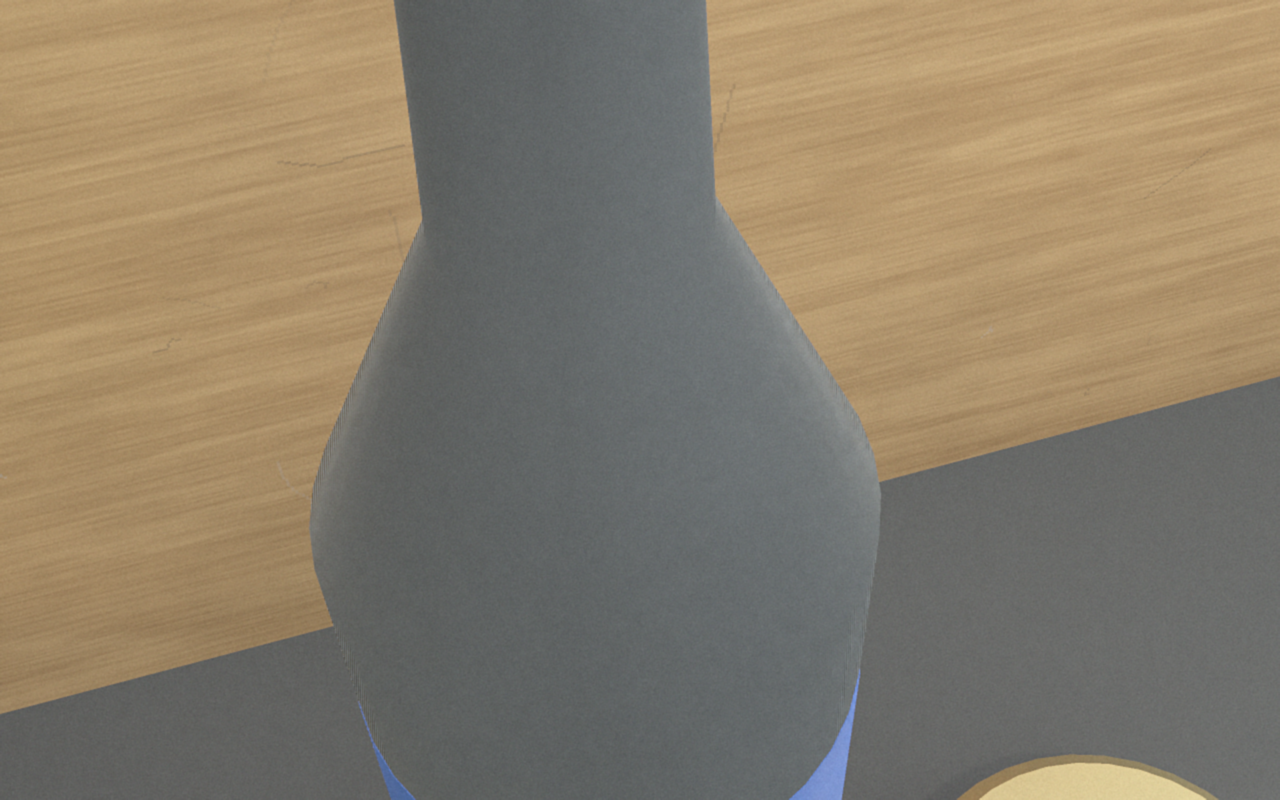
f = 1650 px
**Question:** Would you say pixel (437, 308) sits under 40cm away from the camera?
**Answer:** Yep.

**Question:** Tell me the distance from the viewpoint to pixel (92, 690). In centimetres, please.
**Answer:** Around 41.6cm.

**Question:** Less than 30cm between the lens and pixel (1158, 782)?
**Answer:** Nope.

